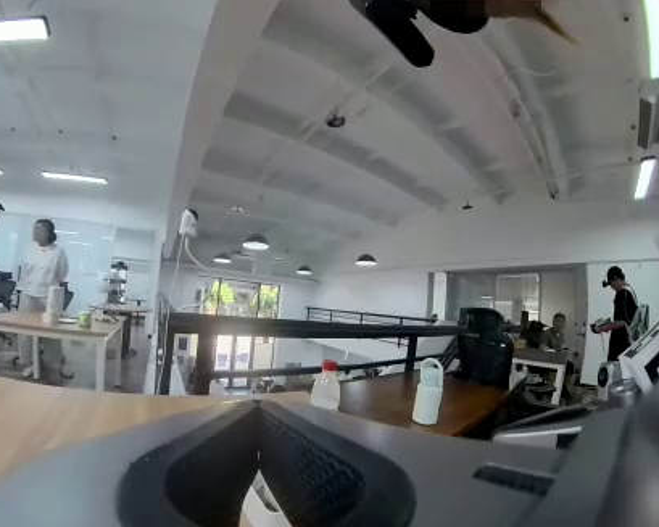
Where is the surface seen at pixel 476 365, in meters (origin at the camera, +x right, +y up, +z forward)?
(1.009, -0.645, 1.523)

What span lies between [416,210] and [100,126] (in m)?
6.795

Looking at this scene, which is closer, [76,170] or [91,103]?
[91,103]

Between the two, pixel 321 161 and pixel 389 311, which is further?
pixel 389 311

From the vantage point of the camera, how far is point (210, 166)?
12.992 ft

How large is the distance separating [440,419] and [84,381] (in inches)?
120.11

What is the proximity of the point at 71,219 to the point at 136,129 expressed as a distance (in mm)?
2438

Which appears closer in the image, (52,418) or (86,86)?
(52,418)

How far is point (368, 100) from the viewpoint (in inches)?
111.23

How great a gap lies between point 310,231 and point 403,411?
21.423 feet

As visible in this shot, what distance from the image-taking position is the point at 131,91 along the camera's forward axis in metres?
2.157

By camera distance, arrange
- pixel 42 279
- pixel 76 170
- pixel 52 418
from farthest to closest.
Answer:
1. pixel 76 170
2. pixel 42 279
3. pixel 52 418

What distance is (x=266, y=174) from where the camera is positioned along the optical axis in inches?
174.52

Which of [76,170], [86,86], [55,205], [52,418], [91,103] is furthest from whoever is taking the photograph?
[76,170]

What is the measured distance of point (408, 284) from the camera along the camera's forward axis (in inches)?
237.86

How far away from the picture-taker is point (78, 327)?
3.430 ft

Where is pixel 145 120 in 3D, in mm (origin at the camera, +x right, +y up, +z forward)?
(-2630, 2312, 2745)

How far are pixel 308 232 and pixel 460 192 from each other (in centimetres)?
396.1

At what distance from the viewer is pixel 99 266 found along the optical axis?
340.4cm

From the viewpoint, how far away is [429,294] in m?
5.883

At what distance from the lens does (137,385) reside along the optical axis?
183.1cm

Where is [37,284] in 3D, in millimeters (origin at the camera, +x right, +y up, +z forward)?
(-2805, -151, 1293)

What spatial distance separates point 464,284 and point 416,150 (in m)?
4.065
